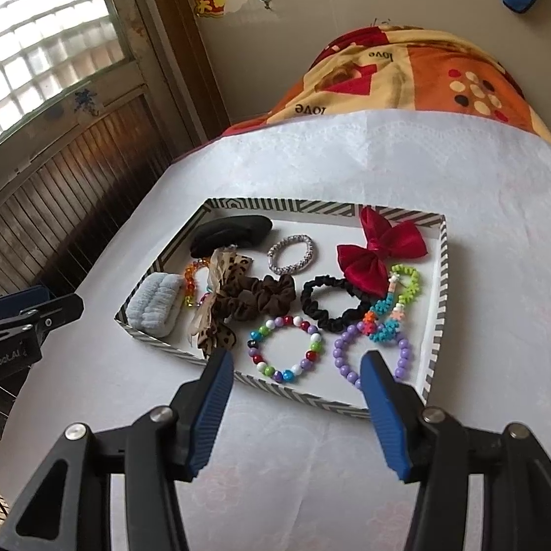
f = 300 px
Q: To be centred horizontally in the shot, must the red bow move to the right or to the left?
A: left
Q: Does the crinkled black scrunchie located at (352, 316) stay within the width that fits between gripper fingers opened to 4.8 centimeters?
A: no
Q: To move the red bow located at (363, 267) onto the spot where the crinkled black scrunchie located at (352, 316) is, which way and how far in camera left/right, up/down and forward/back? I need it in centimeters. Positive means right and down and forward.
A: (-1.5, +4.6, -2.2)
